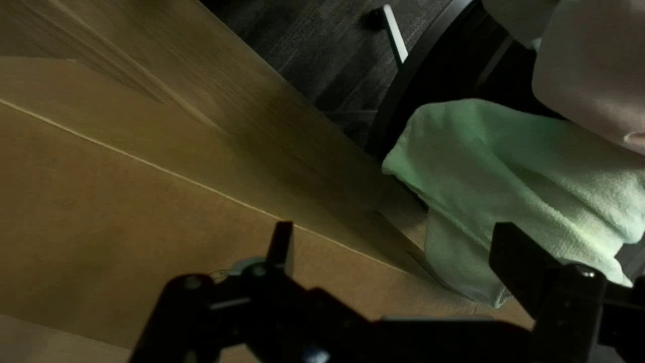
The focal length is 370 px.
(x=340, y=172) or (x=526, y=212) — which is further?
(x=340, y=172)

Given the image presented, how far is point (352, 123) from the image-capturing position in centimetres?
120.5

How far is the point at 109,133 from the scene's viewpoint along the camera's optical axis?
258mm

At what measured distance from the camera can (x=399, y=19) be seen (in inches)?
49.12

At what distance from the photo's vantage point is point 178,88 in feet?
1.556

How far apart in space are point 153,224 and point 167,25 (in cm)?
30.3

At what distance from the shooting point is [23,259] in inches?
9.51

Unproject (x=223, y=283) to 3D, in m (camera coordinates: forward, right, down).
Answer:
(0.118, -0.032, 0.032)

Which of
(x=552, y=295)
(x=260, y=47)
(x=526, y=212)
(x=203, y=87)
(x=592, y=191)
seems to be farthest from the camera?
(x=260, y=47)

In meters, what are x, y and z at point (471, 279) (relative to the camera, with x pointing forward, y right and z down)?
(0.309, 0.123, 0.080)

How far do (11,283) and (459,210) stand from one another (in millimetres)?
335

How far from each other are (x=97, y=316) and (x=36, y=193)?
0.097 m

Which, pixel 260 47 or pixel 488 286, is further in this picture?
pixel 260 47

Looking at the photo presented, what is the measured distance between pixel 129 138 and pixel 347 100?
1.072m

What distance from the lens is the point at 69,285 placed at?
254mm

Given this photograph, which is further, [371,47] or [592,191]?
[371,47]

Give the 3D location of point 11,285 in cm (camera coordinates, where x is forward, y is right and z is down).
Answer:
(24.4, -20.6, 6.7)

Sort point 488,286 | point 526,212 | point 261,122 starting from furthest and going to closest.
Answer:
point 261,122 → point 488,286 → point 526,212

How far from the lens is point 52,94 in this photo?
0.893ft

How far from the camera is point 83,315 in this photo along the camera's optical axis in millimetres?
263

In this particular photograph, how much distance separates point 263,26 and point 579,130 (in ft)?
3.440

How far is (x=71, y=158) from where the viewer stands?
0.759 feet

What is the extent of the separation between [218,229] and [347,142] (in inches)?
12.78
